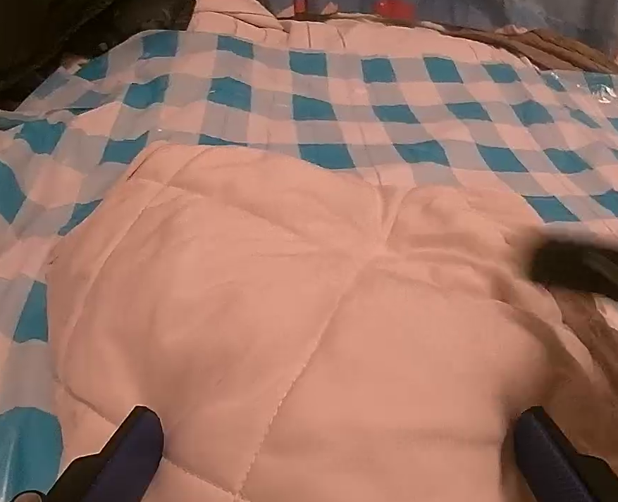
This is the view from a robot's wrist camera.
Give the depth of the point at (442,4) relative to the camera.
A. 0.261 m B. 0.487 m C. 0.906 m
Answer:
C
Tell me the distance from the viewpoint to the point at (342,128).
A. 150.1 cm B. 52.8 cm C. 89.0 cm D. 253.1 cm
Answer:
B
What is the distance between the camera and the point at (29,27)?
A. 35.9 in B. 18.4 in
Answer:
B
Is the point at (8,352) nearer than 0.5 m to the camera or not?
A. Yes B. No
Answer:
A
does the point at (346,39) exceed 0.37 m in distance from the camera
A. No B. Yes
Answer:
B
